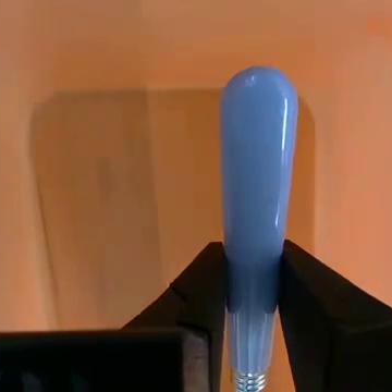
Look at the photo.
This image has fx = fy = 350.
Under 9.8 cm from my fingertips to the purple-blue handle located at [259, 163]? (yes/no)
Yes
